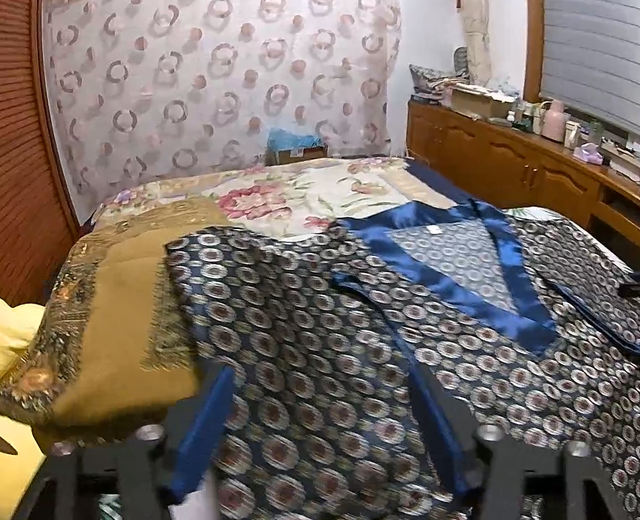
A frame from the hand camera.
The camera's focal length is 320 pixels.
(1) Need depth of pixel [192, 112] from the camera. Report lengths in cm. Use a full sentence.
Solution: In camera coordinates, pixel [192, 112] has a depth of 165.8 centimeters.
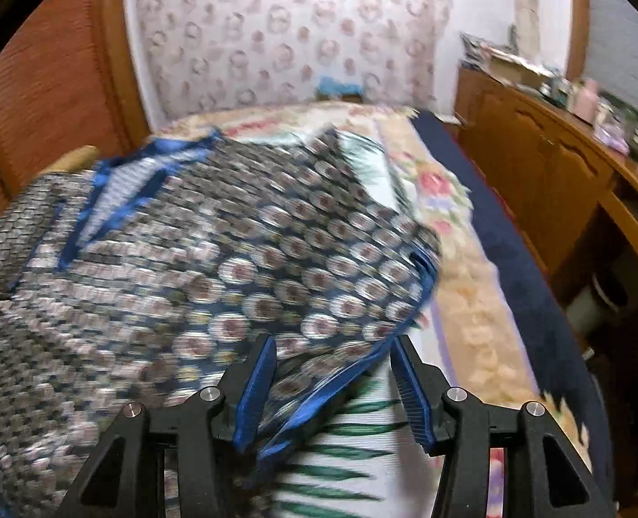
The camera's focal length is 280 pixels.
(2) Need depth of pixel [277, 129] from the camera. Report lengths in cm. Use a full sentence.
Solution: In camera coordinates, pixel [277, 129] has a depth of 100.5 centimeters.
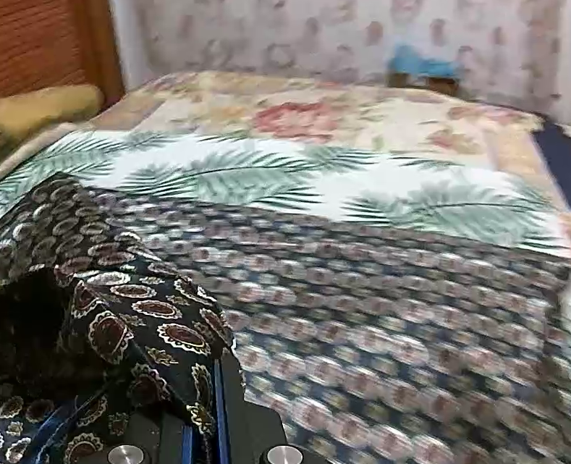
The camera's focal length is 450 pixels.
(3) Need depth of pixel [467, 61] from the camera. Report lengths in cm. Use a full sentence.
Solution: In camera coordinates, pixel [467, 61] has a depth of 183.7 centimeters.
